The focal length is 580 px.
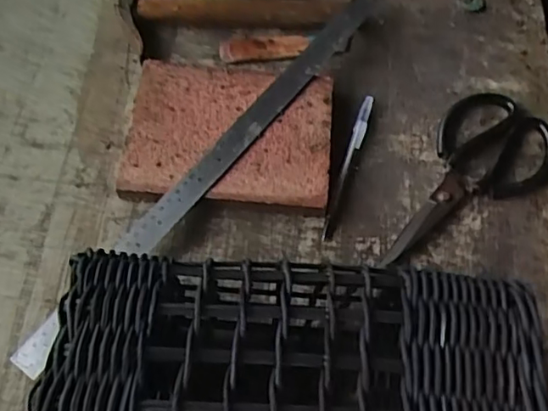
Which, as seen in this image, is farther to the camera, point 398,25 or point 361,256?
point 398,25

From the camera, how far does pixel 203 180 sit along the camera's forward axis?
1.635ft

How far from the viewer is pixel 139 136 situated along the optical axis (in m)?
0.514

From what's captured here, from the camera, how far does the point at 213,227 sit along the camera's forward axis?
1.648 feet

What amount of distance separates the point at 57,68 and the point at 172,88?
12.6 cm

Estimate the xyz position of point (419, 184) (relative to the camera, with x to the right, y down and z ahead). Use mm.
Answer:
(133, -19, 529)

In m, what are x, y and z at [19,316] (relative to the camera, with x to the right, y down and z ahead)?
(-0.204, 0.089, 0.464)

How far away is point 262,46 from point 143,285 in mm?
327

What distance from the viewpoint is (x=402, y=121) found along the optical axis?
0.560 metres

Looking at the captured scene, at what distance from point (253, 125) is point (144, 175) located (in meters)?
0.107

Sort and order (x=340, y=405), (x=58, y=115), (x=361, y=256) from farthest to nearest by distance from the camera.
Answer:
(x=58, y=115)
(x=361, y=256)
(x=340, y=405)

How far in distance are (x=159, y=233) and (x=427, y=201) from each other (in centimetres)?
23.6

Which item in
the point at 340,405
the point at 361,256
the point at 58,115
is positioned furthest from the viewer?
the point at 58,115

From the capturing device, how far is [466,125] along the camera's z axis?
1.831 feet

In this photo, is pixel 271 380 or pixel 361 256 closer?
pixel 271 380

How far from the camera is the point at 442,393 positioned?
13.07 inches

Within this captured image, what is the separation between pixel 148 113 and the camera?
0.525 metres

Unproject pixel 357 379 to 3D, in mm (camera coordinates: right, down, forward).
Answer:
(47, 98, 329)

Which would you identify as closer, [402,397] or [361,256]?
[402,397]

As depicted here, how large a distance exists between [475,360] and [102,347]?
216 mm

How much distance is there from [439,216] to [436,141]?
0.084 meters

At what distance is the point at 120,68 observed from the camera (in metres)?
0.574

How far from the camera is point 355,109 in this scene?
0.567 meters
